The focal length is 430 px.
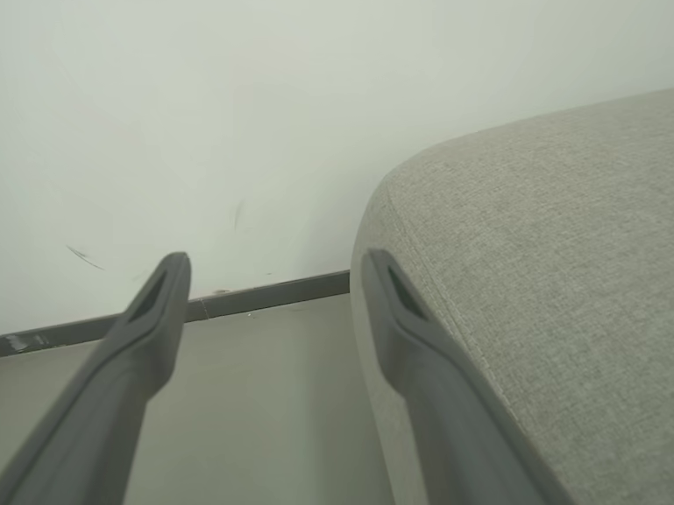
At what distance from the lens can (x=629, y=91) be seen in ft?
2.153

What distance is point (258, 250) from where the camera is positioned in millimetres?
713

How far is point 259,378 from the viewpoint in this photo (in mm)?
647

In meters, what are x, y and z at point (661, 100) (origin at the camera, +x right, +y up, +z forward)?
(0.231, 0.110, 0.354)

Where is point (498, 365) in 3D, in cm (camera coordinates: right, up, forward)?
(7.0, -5.0, 21.0)

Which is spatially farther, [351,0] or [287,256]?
[287,256]

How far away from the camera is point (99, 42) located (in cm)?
49.3

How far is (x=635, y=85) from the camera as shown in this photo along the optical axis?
64.9 cm

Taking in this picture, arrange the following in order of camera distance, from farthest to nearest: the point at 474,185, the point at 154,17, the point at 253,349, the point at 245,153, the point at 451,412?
1. the point at 253,349
2. the point at 245,153
3. the point at 154,17
4. the point at 474,185
5. the point at 451,412

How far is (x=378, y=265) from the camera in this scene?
0.107 meters

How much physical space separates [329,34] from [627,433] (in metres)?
0.509

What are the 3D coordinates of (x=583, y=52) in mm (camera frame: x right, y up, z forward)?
(308, 255, 610)

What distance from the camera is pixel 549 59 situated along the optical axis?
60.9 cm

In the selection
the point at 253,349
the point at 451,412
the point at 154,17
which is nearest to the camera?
the point at 451,412

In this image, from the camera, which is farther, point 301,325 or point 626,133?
point 301,325

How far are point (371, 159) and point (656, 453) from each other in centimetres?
53.3

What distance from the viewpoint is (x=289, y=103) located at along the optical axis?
58.2 centimetres

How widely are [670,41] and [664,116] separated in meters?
0.404

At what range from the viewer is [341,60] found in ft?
1.845

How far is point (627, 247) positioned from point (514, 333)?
0.216ft

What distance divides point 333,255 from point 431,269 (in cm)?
47.7

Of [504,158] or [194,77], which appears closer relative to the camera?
[504,158]

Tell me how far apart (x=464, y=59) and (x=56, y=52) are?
0.518m
